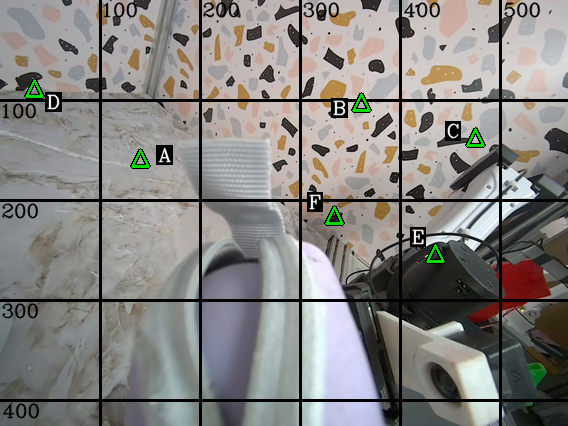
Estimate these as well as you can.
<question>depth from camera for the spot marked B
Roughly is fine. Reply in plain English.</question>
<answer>In camera coordinates, the spot marked B has a depth of 63 cm.</answer>
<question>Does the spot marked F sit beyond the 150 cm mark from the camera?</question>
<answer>No</answer>
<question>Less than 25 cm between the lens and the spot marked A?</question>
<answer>No</answer>
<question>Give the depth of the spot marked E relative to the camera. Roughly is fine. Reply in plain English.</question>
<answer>The camera sees the spot marked E at a depth of 23 cm.</answer>
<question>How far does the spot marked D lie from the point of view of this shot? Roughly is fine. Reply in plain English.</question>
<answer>In camera coordinates, the spot marked D has a depth of 47 cm.</answer>
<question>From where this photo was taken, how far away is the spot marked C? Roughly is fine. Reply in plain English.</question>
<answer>The depth at the spot marked C is 61 cm.</answer>
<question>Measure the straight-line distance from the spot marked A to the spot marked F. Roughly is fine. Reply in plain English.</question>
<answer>A string stretched from the spot marked A to the spot marked F would measure 54 cm.</answer>
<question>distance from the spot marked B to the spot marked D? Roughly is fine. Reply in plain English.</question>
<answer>Taking depth into account, the spot marked B and the spot marked D are 74 cm apart.</answer>
